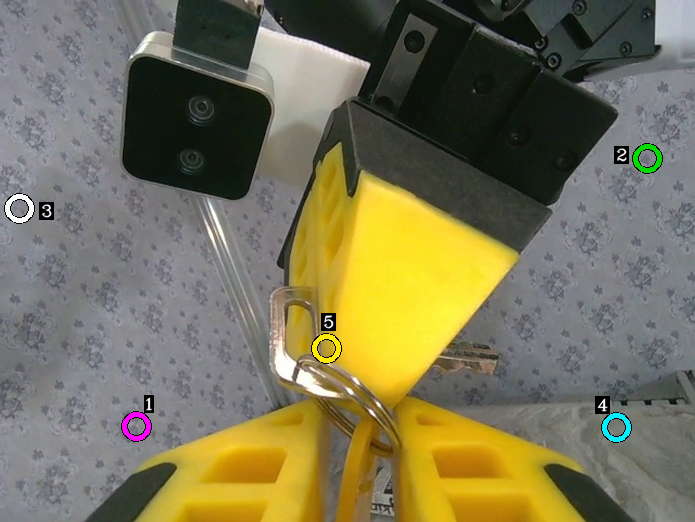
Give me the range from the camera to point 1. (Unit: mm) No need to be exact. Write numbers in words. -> six hundred sixty-six millimetres
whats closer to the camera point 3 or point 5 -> point 5
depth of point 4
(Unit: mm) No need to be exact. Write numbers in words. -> five hundred sixty-one millimetres
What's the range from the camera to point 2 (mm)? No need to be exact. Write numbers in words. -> five hundred sixty-four millimetres
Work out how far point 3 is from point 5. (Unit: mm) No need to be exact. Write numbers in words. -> six hundred eighty-five millimetres
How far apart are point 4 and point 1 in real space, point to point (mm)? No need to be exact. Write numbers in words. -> seven hundred one millimetres
